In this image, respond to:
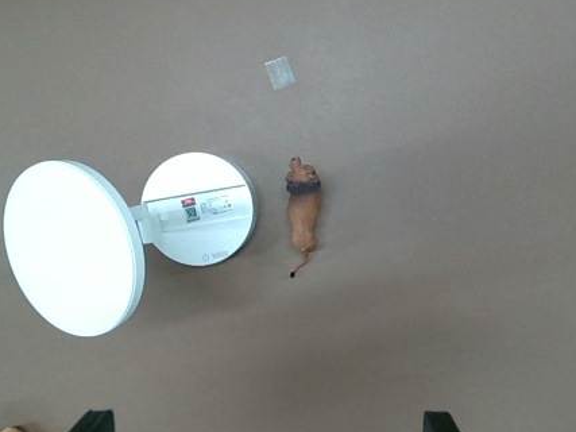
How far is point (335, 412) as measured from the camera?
1.910 feet

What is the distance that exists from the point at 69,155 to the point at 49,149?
2.4 cm

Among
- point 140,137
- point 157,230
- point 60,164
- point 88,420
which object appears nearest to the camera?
point 88,420

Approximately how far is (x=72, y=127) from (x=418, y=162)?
1.238 feet

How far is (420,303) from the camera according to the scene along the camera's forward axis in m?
0.564

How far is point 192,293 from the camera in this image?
0.584 meters

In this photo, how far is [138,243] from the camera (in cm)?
31.6

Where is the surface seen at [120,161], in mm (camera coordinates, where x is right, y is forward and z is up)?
(-182, 577, 59)

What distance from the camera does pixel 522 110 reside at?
0.537 m

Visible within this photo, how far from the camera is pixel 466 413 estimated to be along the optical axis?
57.0cm

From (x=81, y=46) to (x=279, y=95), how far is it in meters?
0.220

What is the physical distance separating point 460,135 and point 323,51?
6.65 inches

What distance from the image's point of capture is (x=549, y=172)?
541 millimetres

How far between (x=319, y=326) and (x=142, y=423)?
0.236 meters

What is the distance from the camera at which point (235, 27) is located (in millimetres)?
554

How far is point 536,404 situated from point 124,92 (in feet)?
1.853

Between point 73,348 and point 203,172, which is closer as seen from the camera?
point 203,172

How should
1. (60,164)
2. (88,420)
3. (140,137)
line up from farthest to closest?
(140,137) → (60,164) → (88,420)

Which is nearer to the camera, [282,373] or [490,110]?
[490,110]

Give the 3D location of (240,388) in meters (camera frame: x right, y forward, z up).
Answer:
(-0.053, 0.589, -0.195)

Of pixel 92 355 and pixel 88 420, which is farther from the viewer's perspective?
pixel 92 355

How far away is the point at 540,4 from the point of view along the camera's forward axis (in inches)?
20.74

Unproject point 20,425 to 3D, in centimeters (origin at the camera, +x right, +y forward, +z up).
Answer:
(-31.4, 61.5, -24.7)
